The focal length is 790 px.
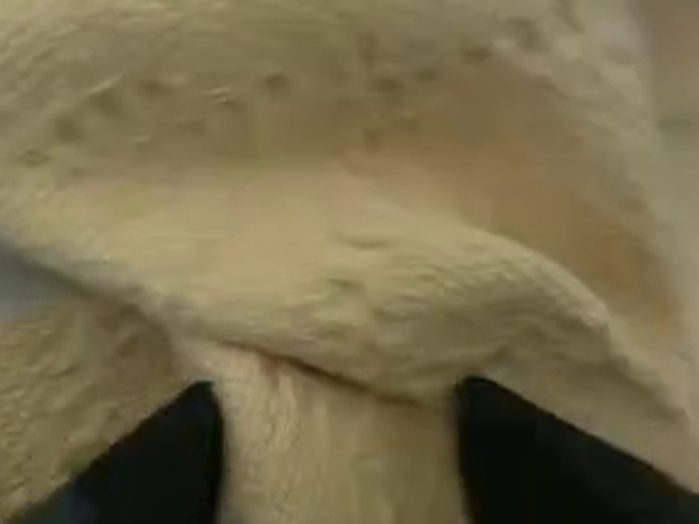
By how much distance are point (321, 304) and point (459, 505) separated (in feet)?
0.100

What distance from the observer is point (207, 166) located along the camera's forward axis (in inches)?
3.81

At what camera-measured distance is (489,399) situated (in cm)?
10.1

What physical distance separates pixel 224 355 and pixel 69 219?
0.082 ft

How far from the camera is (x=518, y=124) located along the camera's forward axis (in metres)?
0.105

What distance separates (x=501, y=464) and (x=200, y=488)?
0.035m

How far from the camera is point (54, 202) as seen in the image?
0.302ft

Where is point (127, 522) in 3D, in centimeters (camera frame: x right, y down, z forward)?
(-1.9, 2.2, 6.4)

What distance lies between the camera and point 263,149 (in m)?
0.098

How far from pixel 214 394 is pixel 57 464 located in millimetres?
28

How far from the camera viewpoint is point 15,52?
3.44 inches

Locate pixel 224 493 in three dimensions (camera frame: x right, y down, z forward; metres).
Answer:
(-0.014, 0.026, 0.088)

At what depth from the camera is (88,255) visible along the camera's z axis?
92 millimetres

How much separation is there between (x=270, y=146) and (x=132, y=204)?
0.019 m

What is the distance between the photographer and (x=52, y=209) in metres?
0.092

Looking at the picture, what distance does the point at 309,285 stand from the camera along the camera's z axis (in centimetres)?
9.4

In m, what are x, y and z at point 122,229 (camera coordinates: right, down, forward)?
(-0.028, -0.004, 0.093)

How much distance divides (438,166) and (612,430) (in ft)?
0.138
